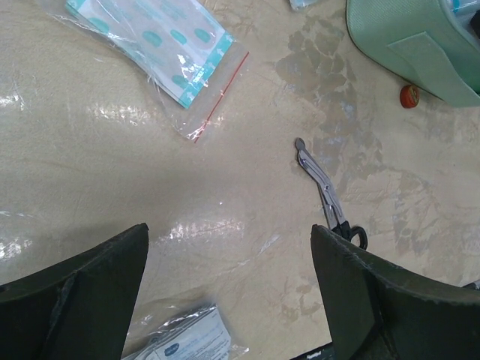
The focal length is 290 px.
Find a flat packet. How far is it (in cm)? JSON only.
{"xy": [183, 341], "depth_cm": 20.3}
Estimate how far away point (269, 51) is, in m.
0.24
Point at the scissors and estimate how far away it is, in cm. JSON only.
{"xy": [327, 196], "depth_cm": 27.8}
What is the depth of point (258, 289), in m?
0.25
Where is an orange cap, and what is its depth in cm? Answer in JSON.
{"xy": [409, 94], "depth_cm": 32.1}
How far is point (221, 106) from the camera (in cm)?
22.0
